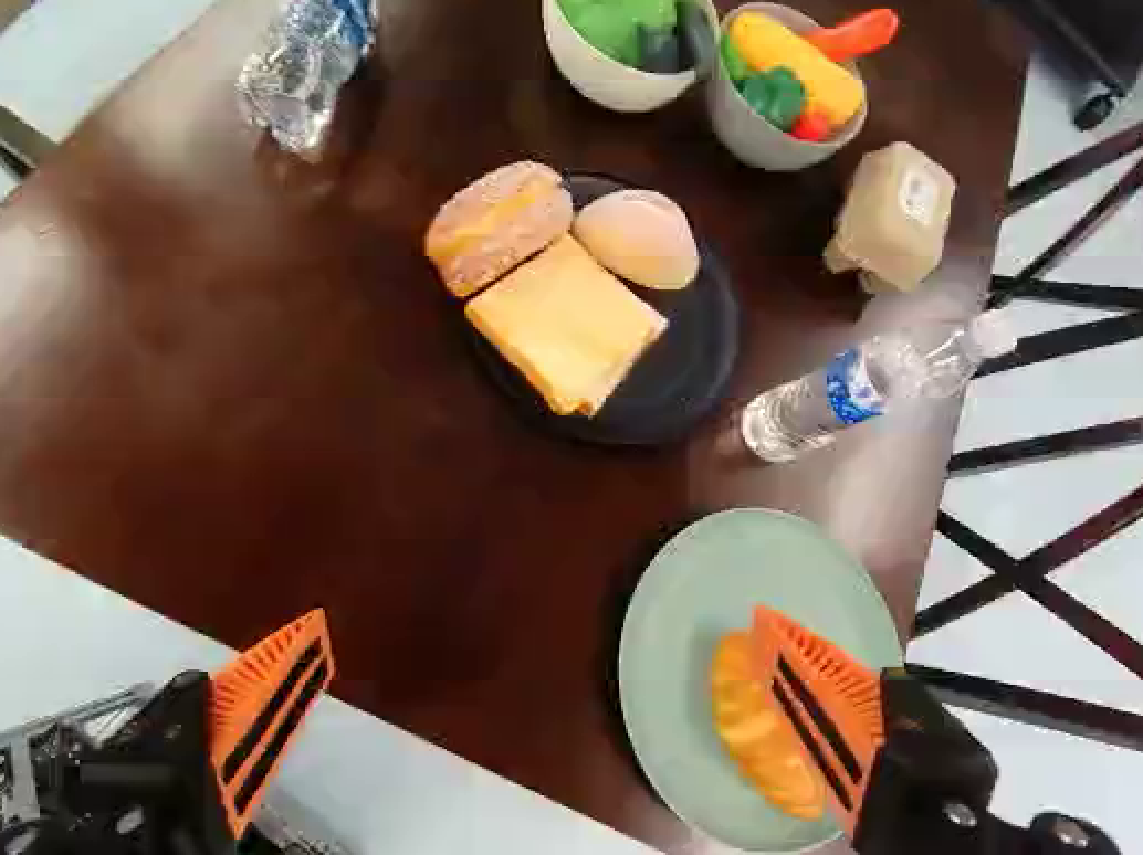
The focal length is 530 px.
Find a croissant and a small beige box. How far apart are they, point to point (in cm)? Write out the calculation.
Croissant: at (763, 725), depth ≈ 37.9 cm
Small beige box: at (892, 219), depth ≈ 48.0 cm
Gap across the image ≈ 45.3 cm
Depth gap = 48.0 - 37.9 = 10.1 cm
Straight-line distance = √(gap across the image² + depth gap²) = √(45.3² + 10.1²) = 46.4 cm
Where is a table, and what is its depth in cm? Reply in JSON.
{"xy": [211, 378], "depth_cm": 36.3}
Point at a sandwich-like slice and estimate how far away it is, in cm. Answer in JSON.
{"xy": [567, 323], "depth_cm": 40.4}
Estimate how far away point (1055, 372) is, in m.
1.705
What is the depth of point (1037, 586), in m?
0.616
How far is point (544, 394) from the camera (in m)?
0.398
